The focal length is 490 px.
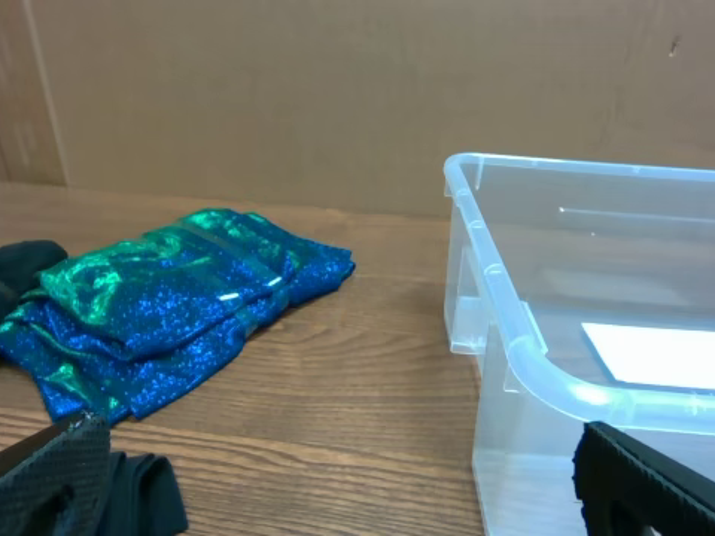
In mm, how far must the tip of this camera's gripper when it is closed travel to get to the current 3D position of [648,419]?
122

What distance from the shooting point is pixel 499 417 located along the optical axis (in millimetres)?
226

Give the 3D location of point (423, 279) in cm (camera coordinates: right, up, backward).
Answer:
(6.5, -1.1, -48.6)

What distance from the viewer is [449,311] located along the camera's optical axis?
40.9cm

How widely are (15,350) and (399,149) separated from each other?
17.48 inches

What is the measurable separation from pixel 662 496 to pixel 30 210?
26.98 inches

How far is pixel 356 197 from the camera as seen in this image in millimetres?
628

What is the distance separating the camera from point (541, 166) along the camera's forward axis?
38.5 cm

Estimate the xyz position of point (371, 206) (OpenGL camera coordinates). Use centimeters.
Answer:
(1.8, 8.0, -63.2)

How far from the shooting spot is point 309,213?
2.008 feet

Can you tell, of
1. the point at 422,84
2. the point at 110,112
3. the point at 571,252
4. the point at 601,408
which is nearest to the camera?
the point at 601,408

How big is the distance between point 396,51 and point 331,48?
74mm

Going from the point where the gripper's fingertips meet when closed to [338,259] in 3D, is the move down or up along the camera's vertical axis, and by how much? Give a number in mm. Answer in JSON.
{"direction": "up", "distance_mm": 42}

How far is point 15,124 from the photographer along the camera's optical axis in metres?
0.625

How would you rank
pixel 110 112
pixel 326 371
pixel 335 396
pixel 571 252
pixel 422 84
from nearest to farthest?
1. pixel 335 396
2. pixel 326 371
3. pixel 571 252
4. pixel 422 84
5. pixel 110 112

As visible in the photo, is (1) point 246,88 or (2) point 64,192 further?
(2) point 64,192

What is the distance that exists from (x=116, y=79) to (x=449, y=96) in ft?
1.326

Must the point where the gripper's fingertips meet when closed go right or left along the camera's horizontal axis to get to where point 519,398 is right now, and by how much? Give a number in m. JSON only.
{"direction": "right", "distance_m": 0.069}

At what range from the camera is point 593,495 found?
9.0 cm

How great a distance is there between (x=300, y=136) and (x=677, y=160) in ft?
1.469

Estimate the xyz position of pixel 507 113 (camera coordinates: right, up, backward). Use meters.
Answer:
(0.173, 0.179, -0.567)

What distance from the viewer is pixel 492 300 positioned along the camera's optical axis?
213 mm

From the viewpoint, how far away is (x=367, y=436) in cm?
30.9

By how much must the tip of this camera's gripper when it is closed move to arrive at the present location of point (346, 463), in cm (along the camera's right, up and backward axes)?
(-0.3, -8.4, -19.5)

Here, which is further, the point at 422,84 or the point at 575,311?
the point at 422,84

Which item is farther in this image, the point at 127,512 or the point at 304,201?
the point at 304,201

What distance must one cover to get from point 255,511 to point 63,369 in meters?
0.170
